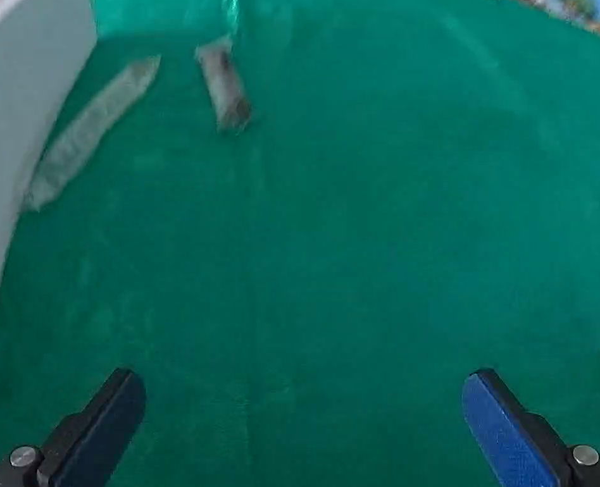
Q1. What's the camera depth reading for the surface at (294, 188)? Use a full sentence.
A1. The estimated depth of the surface at (294, 188) from the camera is 20.7 centimeters.

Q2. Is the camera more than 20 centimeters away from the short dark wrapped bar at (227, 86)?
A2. yes

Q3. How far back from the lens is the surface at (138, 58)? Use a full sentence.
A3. From the lens, the surface at (138, 58) is about 28.5 centimeters away.

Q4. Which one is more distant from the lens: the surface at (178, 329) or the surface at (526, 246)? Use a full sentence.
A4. Ranking the surface at (178, 329) and the surface at (526, 246) by depth, the farther comes out as the surface at (526, 246).

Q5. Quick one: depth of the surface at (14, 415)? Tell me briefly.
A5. The depth at the surface at (14, 415) is 12.9 centimeters.

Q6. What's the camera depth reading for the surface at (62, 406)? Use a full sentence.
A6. The distance between the camera and the surface at (62, 406) comes out to 13.4 centimeters.

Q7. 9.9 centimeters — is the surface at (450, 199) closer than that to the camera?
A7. no

